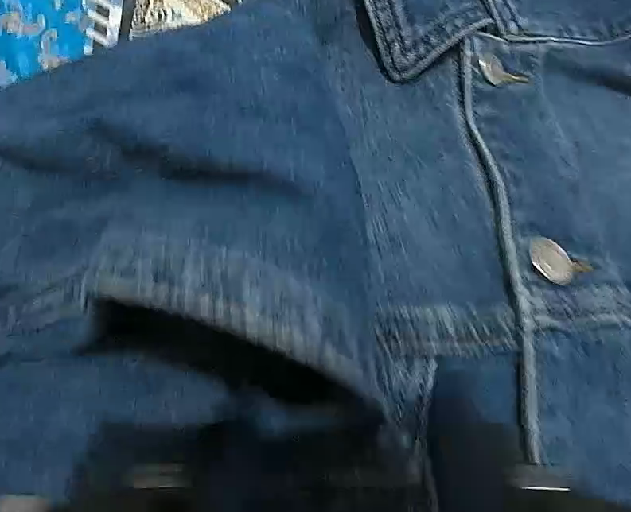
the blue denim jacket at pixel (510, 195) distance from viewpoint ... 0.14m
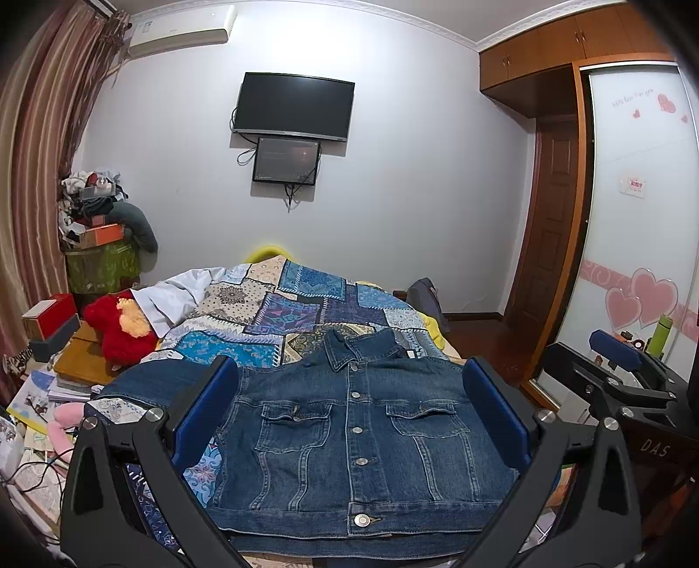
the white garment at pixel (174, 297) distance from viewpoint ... 0.77m
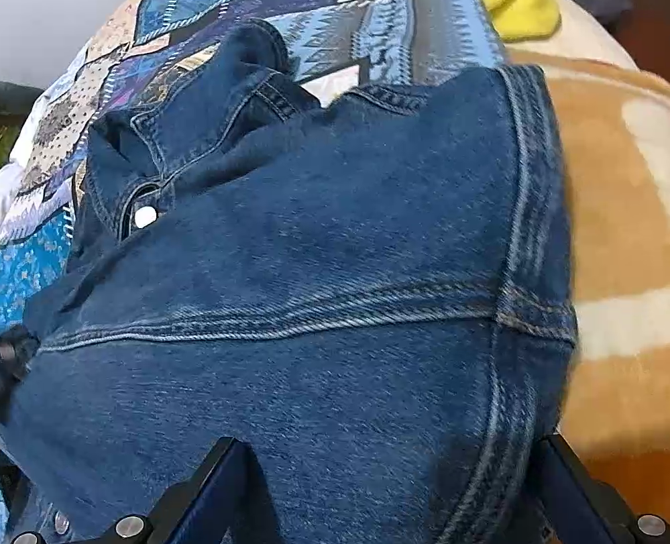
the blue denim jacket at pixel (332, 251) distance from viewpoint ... 0.13m
